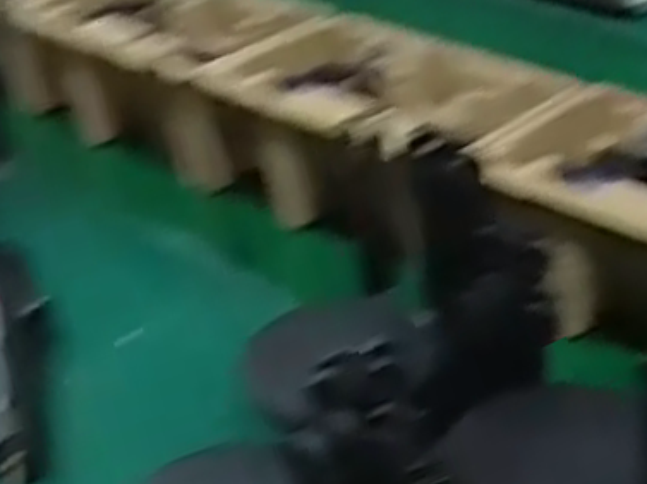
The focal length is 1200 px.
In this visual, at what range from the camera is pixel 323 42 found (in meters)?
0.86

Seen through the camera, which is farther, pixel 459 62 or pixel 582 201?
pixel 459 62

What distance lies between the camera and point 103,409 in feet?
2.29

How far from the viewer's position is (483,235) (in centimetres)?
55.6

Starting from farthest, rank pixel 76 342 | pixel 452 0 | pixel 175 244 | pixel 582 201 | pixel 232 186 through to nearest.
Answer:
pixel 452 0, pixel 232 186, pixel 175 244, pixel 76 342, pixel 582 201

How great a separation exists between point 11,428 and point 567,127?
1.223ft

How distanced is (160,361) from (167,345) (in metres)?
0.01

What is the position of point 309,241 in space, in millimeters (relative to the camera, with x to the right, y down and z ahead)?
(-10, -1, 865)

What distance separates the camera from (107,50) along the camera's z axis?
2.989 ft

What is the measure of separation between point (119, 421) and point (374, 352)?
234 mm

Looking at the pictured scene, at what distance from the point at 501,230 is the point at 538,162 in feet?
0.53

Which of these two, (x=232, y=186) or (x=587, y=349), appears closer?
(x=587, y=349)

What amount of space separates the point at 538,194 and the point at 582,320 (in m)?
0.09

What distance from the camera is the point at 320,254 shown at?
86.2cm

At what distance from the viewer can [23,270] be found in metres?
0.78

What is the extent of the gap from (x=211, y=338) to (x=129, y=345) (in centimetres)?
5.0

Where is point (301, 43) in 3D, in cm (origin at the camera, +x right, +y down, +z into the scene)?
(-1.5, -13.8, 84.0)

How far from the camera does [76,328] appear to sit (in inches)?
29.94

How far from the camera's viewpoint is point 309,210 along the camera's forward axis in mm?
850

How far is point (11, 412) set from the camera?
0.65 m

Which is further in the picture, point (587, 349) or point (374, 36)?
point (374, 36)

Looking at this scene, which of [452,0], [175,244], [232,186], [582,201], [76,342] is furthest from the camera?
[452,0]

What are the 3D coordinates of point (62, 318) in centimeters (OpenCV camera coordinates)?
(-16.3, 4.8, 76.6)
